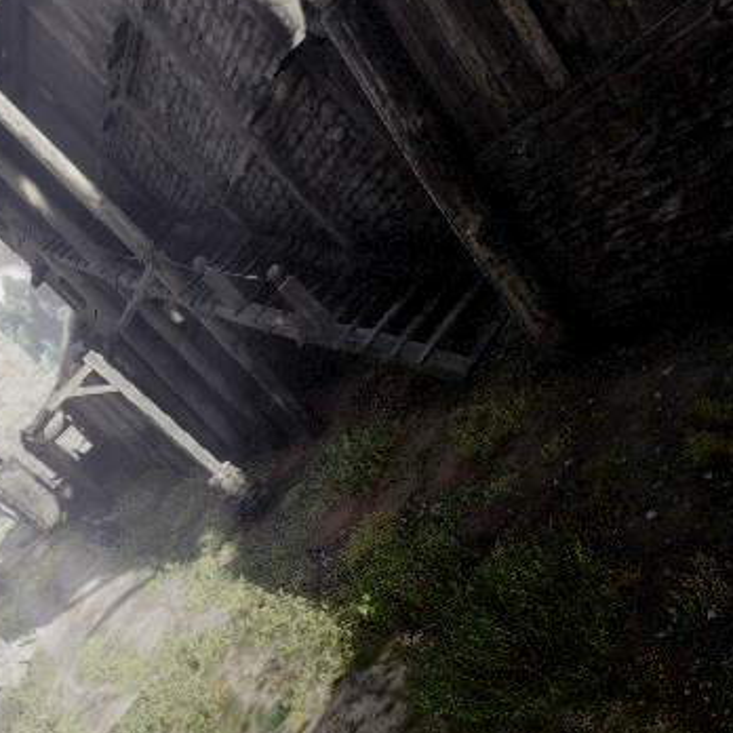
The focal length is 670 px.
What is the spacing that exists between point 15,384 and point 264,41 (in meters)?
35.6

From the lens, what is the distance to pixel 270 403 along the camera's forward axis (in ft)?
69.7

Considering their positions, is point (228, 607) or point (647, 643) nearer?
point (647, 643)

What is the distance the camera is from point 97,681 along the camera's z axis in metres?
12.8

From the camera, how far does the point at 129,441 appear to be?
26818 millimetres

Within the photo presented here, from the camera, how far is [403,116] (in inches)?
295

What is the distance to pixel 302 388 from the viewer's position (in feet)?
62.9

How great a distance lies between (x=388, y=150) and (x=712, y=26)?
6.28 meters

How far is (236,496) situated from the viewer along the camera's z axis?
1396 centimetres

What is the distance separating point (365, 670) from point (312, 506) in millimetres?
5596

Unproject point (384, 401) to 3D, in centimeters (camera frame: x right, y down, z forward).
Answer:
(28, 75, 1298)

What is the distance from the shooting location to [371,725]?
5582 millimetres

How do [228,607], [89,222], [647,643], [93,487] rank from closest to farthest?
[647,643], [228,607], [89,222], [93,487]

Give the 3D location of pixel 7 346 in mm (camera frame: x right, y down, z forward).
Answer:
(-22339, -1099, 40583)

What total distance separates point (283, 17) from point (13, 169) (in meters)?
8.40

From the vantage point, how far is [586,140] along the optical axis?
670 cm

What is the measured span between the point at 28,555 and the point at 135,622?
27355 mm

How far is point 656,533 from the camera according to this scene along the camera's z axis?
5269 mm

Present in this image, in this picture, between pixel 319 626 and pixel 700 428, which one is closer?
pixel 700 428

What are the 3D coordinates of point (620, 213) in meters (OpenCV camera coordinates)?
(2.36, -1.36, 6.99)

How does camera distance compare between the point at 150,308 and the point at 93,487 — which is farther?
the point at 93,487

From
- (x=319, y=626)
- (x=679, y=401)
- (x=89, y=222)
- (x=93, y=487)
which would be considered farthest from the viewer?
(x=93, y=487)

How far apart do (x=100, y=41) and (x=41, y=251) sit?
596 centimetres
